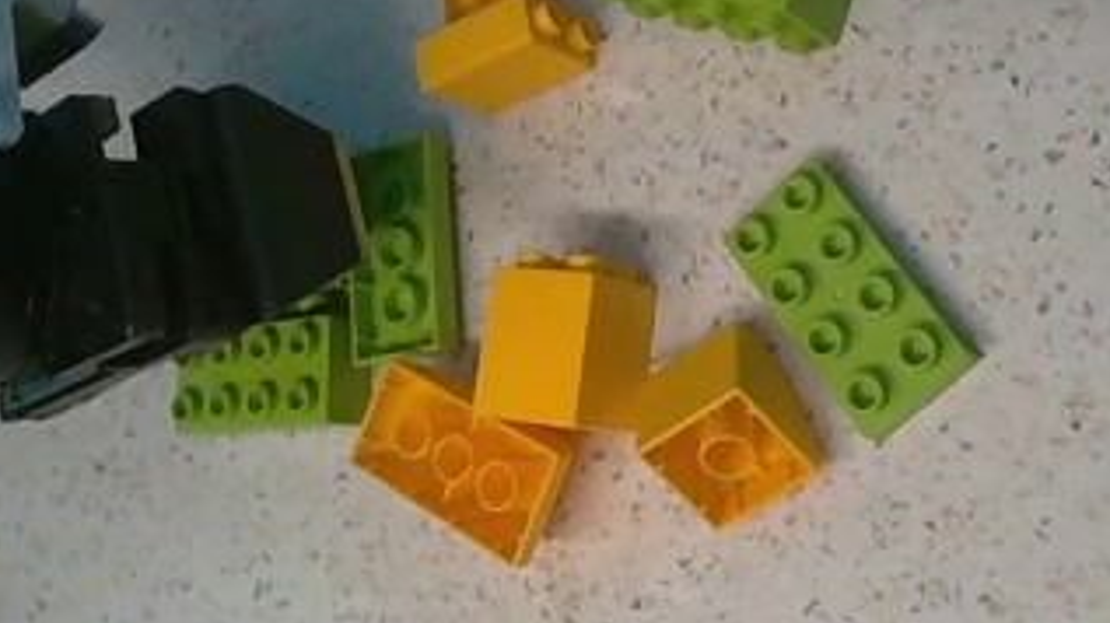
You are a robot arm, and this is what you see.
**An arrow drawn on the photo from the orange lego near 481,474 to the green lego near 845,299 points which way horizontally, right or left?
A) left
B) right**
B

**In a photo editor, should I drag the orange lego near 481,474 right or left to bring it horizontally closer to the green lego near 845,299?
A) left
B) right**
B

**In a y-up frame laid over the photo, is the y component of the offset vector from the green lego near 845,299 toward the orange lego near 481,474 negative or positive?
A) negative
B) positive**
A

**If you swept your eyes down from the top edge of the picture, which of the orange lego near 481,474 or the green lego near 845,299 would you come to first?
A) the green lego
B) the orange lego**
A

